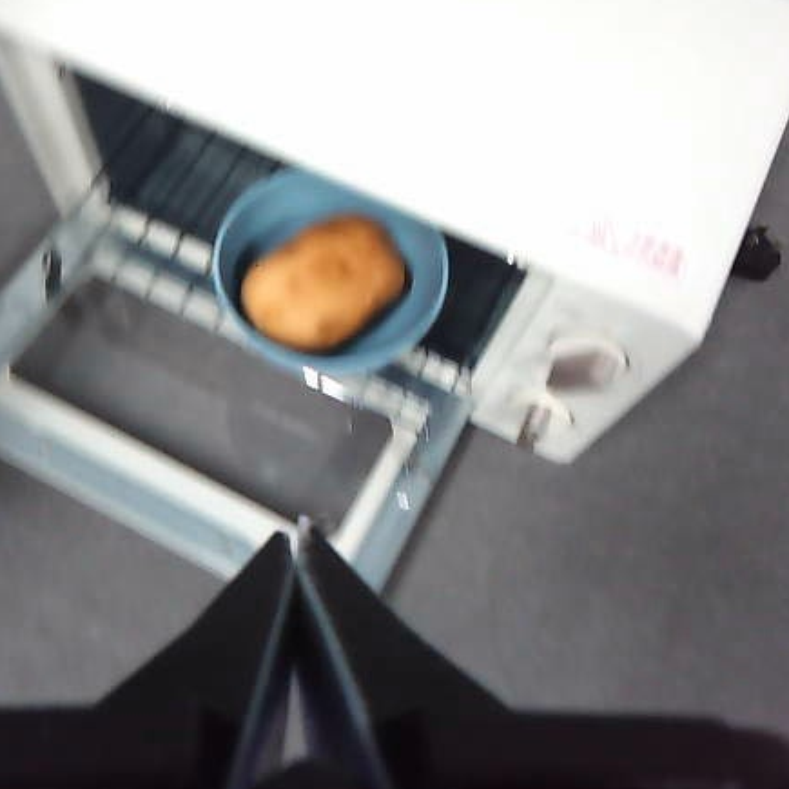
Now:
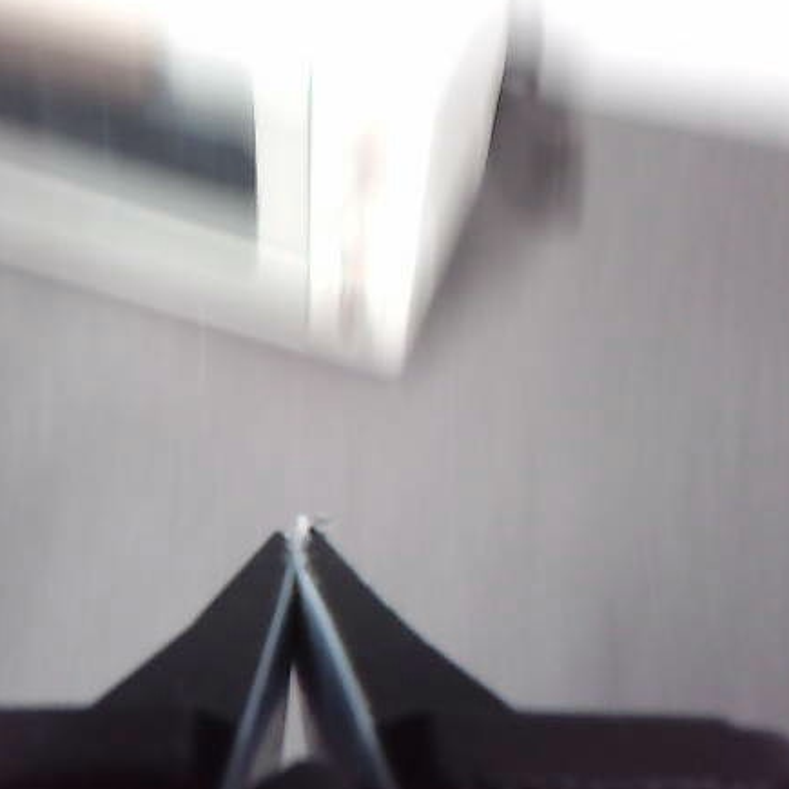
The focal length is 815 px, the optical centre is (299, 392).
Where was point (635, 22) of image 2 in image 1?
out of view
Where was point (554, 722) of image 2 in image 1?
on the gripper
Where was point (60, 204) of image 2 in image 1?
hidden
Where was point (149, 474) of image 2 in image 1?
hidden
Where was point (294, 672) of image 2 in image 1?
on the gripper
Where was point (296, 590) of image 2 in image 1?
on the gripper
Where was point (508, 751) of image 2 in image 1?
on the gripper
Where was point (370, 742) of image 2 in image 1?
on the gripper
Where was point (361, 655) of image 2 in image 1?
on the gripper
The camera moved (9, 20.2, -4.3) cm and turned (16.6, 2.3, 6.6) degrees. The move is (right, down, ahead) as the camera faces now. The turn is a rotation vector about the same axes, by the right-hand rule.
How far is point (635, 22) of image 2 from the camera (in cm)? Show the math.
Match in image 1: out of view, so can't triangulate
Depth by eye ≈ 71.1 cm
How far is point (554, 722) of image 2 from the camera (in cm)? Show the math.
Match in image 1: it moves with the camera, so can't triangulate
Depth by eye ≈ 5.8 cm
